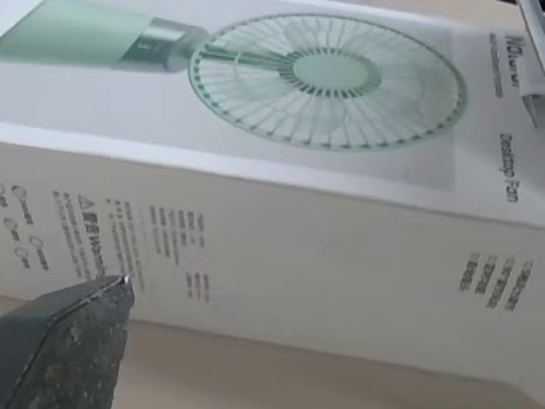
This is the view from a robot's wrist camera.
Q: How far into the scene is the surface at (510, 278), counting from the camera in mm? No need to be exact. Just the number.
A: 200
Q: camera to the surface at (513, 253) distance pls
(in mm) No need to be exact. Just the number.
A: 193
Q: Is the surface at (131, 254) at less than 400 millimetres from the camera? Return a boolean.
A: true
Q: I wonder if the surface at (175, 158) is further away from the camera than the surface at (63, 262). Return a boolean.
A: false
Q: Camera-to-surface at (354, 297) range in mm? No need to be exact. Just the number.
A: 218
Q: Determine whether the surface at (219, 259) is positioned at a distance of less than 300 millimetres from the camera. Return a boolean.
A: true
